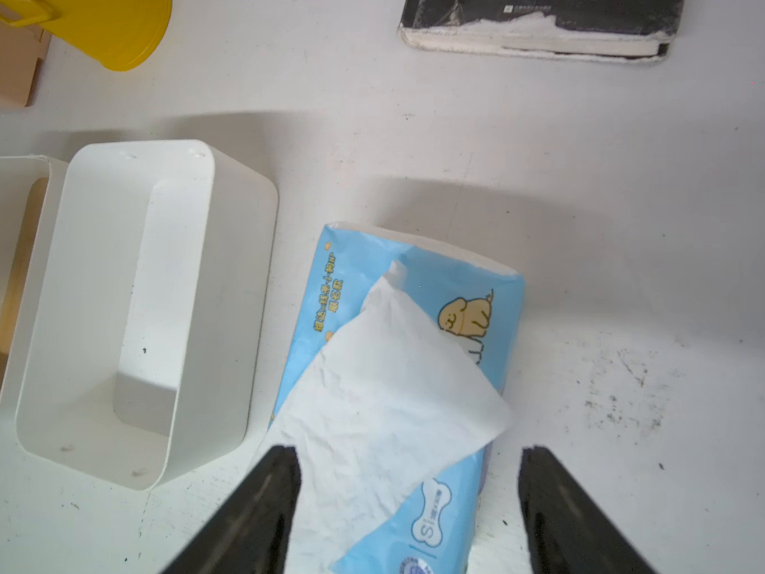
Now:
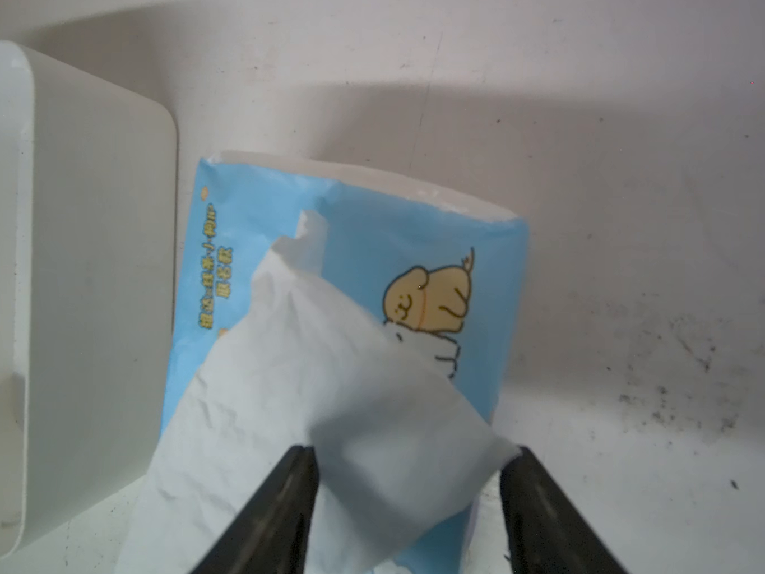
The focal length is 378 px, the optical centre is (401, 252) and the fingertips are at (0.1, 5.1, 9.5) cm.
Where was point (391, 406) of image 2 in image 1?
[440, 377]
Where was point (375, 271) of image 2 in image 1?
[433, 298]
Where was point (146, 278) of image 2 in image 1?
[251, 300]
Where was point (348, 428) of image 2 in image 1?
[417, 389]
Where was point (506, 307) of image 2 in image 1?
[511, 324]
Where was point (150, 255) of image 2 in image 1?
[255, 284]
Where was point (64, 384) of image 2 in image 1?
[201, 368]
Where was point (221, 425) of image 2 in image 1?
[330, 385]
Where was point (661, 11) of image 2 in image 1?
[611, 152]
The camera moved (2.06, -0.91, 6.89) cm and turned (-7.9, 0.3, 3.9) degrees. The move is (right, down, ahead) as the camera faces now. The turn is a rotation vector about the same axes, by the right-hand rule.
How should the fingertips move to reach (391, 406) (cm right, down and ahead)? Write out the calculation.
Same point in image 1: (440, 377)
Lens distortion: small
Corrected for the turn = (440, 377) rotated by (7.9, -0.3, -3.9) degrees = (443, 319)
Parallax in y = 319 - 406 = -87 px
Pixels from centre = 319 - 252 = 67 px
Depth = (focal length × move down - pixels from centre × move ahead) / parallax = (378 × (-0.91) - 67 × 6.89) / (-87) = (-343.98 - 461.63) / (-87) = -805.61 / (-87) = 9.3 cm
Right of the camera ≈ -0.3 cm
Down from the camera ≈ 3.5 cm
Offset = (right, down, depth) - fingertips = (-0.3, 3.5, 9.3) - (0.1, 5.1, 9.5) = (-0.4, -1.6, -0.2) cm
Would closing now pinch that exact spot? maybe
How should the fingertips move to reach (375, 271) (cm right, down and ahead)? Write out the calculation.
Same point in image 1: (433, 298)
Lens distortion: small
Corrected for the turn = (433, 298) rotated by (7.9, -0.3, -3.9) degrees = (432, 243)
Parallax in x = 432 - 375 = 57 px
Pixels from centre = 432 - 401 = 31 px
Depth = (focal length × move right - pixels from centre × move ahead) / parallax = (378 × 2.06 - 31 × 6.89) / 57 = (778.68 - 213.59) / 57 = 565.09 / 57 = 9.9 cm
Right of the camera = (x - centre x) × depth / focal length = (375 - 401) × 9.9 / 378 = -0.7 cm
Down from the camera = (y - centre y) × depth / focal length = (271 - 252) × 9.9 / 378 = 0.5 cm
Offset = (right, down, depth) - fingertips = (-0.7, 0.5, 9.9) - (0.1, 5.1, 9.5) = (-0.8, -4.6, 0.4) cm
Would closing now pinch that exact spot? no
